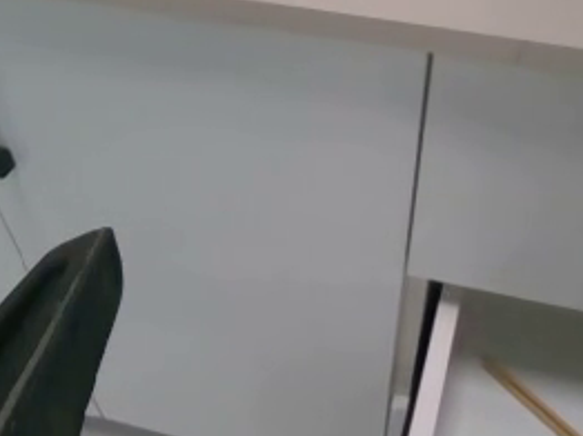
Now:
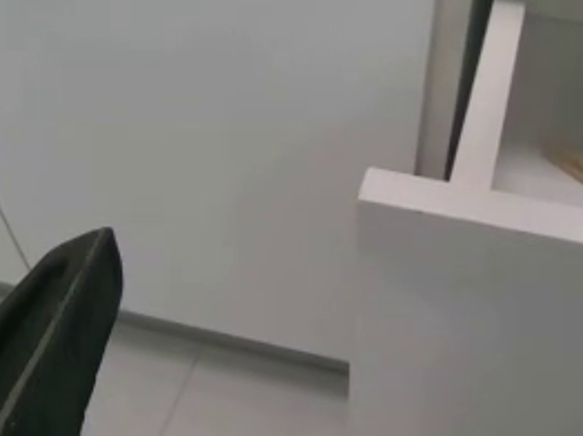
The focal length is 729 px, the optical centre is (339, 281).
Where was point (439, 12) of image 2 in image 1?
[403, 318]
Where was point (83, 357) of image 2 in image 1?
on the gripper
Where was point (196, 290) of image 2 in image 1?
[230, 434]
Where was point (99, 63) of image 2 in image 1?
[171, 314]
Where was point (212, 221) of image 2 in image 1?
[245, 399]
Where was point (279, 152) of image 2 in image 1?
[295, 370]
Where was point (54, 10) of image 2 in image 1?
[143, 286]
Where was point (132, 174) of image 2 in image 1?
[188, 369]
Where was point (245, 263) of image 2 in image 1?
[268, 424]
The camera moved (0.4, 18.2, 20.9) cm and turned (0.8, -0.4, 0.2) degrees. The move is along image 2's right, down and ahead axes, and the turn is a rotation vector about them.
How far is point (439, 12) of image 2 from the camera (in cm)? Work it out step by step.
Match in image 1: (403, 318)
Lens distortion: small
Without the rotation = (403, 318) rotated by (-0.8, 0.4, -0.2) degrees = (408, 328)
Parallax in y = 328 - 12 = 316 px
Pixels from centre = 328 - 281 = 47 px
Depth = (focal length * move down - pixels from centre * move ahead) / parallax = (729 * 18.2 - 47 * 20.9) / 316 = (13267.8 - 982.3) / 316 = 12285.5 / 316 = 38.9 cm
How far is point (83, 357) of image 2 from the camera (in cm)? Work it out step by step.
Match in image 1: it moves with the camera, so can't triangulate
Depth ≈ 11.0 cm
